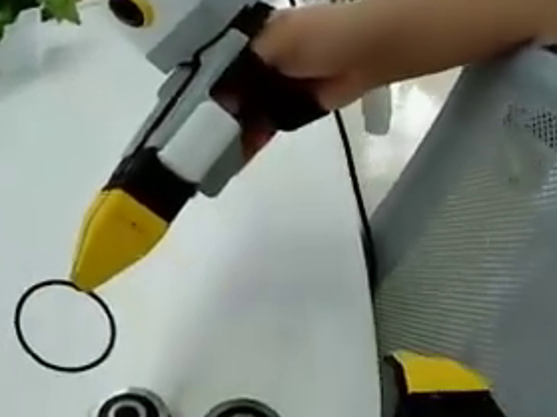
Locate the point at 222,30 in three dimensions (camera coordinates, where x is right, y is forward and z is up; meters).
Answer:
(-0.024, 0.183, 0.082)

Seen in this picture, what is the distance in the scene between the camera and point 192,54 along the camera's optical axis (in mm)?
205

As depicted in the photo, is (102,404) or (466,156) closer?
(102,404)

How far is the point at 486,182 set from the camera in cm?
25.6

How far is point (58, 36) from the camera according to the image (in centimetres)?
96.1

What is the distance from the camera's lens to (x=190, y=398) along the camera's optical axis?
219 mm

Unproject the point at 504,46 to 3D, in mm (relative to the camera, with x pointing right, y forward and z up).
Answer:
(156, 241, 101)

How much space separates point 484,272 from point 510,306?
0.103ft

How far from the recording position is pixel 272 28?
0.661 feet

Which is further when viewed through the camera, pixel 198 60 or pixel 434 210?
pixel 434 210

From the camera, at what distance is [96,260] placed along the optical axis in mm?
164

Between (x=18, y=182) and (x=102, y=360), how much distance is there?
25.3 cm

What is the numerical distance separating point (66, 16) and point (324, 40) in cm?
69.0

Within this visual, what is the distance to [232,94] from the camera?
0.181 metres

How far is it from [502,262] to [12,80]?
2.657ft

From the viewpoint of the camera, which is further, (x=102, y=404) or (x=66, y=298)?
(x=66, y=298)

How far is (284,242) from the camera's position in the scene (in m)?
0.335

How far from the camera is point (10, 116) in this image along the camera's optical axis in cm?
52.0

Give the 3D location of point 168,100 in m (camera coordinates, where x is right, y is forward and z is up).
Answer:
(-0.057, 0.213, 0.057)

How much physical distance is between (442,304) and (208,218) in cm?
20.0

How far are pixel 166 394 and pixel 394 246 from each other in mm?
198

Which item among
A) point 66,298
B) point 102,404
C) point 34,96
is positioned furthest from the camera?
point 34,96

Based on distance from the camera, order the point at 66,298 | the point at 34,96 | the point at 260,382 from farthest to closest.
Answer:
the point at 34,96, the point at 66,298, the point at 260,382
